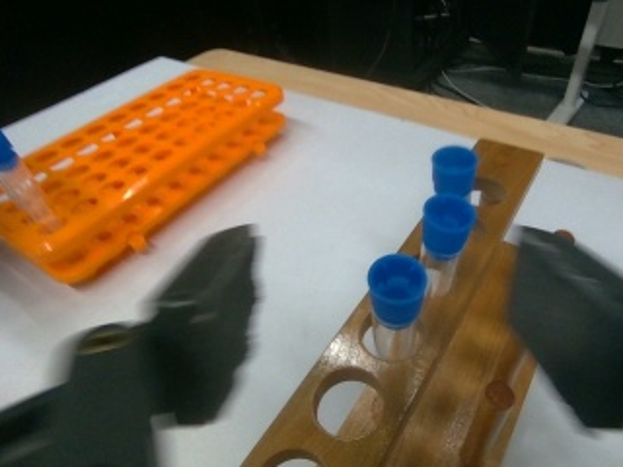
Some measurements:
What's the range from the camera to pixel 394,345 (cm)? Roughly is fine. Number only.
13
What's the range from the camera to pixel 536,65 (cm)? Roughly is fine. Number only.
182
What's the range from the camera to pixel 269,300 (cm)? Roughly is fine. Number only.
28
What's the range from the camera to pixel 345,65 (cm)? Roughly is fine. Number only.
158
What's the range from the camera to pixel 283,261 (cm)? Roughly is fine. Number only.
30
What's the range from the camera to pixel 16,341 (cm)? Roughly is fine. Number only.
28
